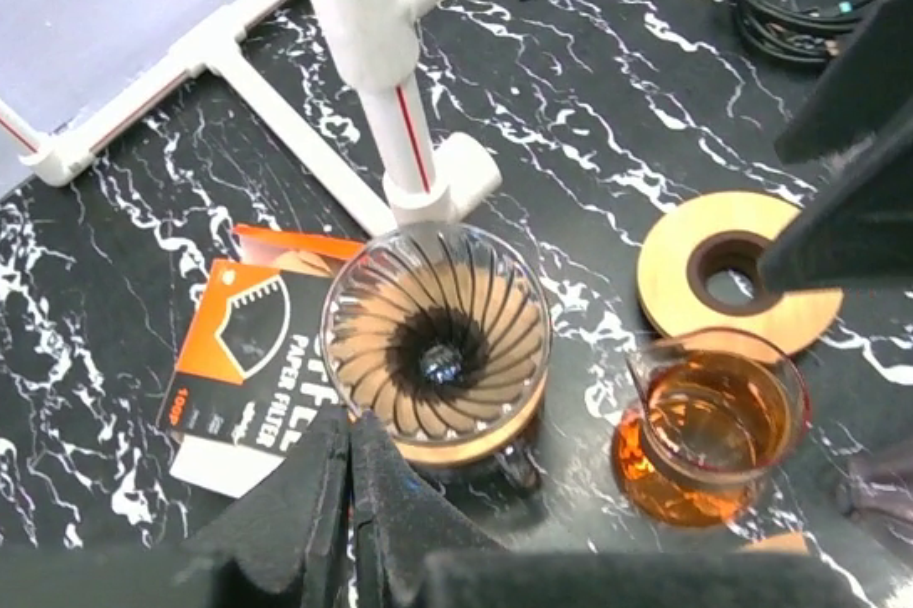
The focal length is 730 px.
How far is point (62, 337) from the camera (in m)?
0.614
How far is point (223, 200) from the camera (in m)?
0.624
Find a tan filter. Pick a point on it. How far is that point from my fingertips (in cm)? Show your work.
Where the fingertips would meet: at (348, 418), depth ≈ 14.9 cm
Tan filter: at (434, 334), depth ≈ 40.8 cm
Ahead = object depth - fingertip depth = 40.8 - 14.9 = 25.9 cm
Right of the fingertips ≈ 4.4 cm
Down from the fingertips ≈ -1.7 cm
Total distance = √(ahead² + right² + down²) = √(25.9² + 4.4² + (-1.7)²) = 26.3 cm
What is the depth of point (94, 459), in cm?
56.2
